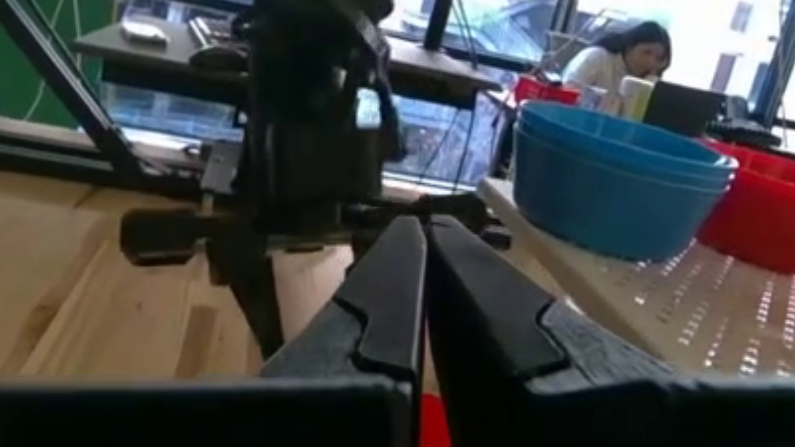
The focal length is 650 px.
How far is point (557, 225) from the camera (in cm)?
35.0
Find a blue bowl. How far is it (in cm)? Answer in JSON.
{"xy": [623, 213], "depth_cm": 32.4}
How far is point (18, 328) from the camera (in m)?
0.414
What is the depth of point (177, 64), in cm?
114.6
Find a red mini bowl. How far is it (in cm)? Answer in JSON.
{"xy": [750, 229], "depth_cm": 37.2}
